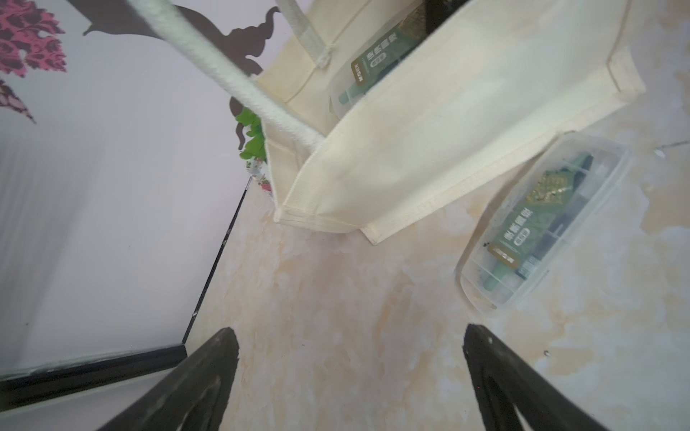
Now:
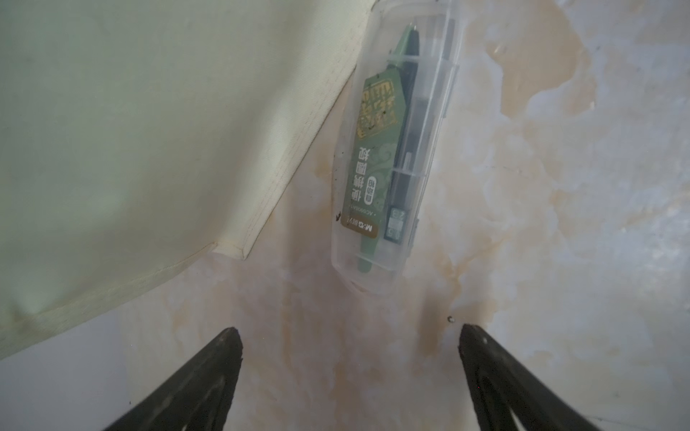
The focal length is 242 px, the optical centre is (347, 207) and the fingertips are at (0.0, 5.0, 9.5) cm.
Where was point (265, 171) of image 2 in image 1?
[427, 194]
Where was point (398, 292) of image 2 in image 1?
[506, 317]
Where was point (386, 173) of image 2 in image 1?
[540, 230]
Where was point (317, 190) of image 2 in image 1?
[463, 221]
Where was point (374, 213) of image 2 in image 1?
[518, 252]
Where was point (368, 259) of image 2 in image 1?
[501, 282]
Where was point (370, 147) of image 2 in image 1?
[533, 210]
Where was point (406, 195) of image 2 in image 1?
[548, 251]
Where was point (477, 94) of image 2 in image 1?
[624, 209]
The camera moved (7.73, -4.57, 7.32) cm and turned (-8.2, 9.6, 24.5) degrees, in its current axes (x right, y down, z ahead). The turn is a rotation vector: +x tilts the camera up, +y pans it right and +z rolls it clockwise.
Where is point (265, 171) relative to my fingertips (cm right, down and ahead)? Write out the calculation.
In image 1: (427, 194)
Lens distortion: small
Corrected for the turn = (427, 194) rotated by (8.2, -9.6, -24.5) degrees = (367, 137)
Shift in x = 367 - 265 = 102 px
Pixels from centre = 367 - 347 = 20 px
Depth = (focal length · move right - pixels from centre · move ahead) / shift = (242 · 7.73 - 20 · 7.32) / 102 = (1870.66 - 146.4) / 102 = 1724.26 / 102 = 16.9 cm
Right of the camera = (x - centre x) · depth / focal length = (265 - 347) · 16.9 / 242 = -5.7 cm
Down from the camera = (y - centre y) · depth / focal length = (171 - 207) · 16.9 / 242 = -2.5 cm
From the fingertips = (right, down, depth) - fingertips = (-5.7, -2.5, 16.9) - (0.0, 5.0, 9.5) = (-5.7, -7.5, 7.4) cm
Between the fingers? no
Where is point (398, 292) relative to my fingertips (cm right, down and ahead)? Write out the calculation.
In image 1: (506, 317)
Lens distortion: small
Corrected for the turn = (506, 317) rotated by (8.2, -9.6, -24.5) degrees = (470, 213)
Shift in y = 213 - 292 = -79 px
Pixels from centre = 213 - 207 = 6 px
Depth = (focal length · move down - pixels from centre · move ahead) / shift = (242 · (-4.57) - 6 · 7.32) / (-79) = (-1105.94 - 43.92) / (-79) = -1149.86 / (-79) = 14.6 cm
Right of the camera ≈ 3.1 cm
Down from the camera ≈ 4.8 cm
From the fingertips = (right, down, depth) - fingertips = (3.1, 4.8, 14.6) - (0.0, 5.0, 9.5) = (3.1, -0.2, 5.1) cm
Between the fingers? no
